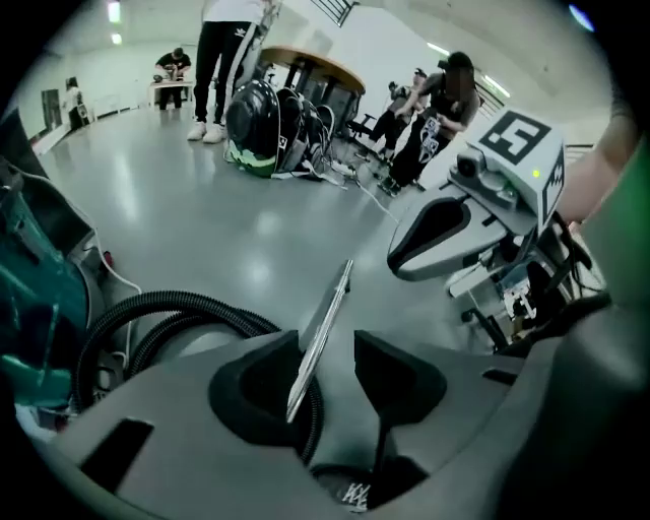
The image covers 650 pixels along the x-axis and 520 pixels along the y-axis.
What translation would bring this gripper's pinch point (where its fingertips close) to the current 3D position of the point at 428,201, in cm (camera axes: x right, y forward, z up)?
(10.4, 3.4, 11.5)

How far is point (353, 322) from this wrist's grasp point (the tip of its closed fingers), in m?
0.35

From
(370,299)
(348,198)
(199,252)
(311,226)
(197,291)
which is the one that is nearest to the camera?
(197,291)

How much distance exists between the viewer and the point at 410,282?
2.195ft

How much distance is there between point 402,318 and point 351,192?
0.86 metres

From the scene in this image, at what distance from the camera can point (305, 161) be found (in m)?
0.79

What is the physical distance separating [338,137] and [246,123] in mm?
3040

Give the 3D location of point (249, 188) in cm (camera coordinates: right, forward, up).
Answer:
(-33.4, 60.2, 30.7)

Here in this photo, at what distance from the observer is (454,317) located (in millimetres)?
669

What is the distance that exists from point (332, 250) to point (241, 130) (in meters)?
0.62

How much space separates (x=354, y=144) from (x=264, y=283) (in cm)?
375.3

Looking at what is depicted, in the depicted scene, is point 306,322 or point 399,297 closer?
point 306,322

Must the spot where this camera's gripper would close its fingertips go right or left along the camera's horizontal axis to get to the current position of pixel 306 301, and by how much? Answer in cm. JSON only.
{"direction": "left", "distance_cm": 6.1}

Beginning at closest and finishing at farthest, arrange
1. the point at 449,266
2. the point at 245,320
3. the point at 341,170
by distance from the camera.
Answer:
1. the point at 449,266
2. the point at 245,320
3. the point at 341,170

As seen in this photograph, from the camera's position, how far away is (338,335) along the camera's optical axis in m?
0.39

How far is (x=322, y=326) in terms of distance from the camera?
36.7 centimetres

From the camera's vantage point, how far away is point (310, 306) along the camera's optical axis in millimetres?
408

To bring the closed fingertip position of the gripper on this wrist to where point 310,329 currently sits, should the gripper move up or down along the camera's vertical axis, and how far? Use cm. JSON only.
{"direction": "down", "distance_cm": 12.8}

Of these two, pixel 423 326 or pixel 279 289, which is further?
pixel 423 326

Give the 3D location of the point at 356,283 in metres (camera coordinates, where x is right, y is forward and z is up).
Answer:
(0.110, 0.527, -0.090)

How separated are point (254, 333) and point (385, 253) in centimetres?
66.4

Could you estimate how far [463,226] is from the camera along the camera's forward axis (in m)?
0.10

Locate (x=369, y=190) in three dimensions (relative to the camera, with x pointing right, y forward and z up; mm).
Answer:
(376, 1232, 583)

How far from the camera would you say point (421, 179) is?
2863 mm

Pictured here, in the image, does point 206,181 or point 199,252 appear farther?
point 206,181

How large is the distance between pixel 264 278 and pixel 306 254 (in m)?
0.17

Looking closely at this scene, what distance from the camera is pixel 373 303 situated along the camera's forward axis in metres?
0.50
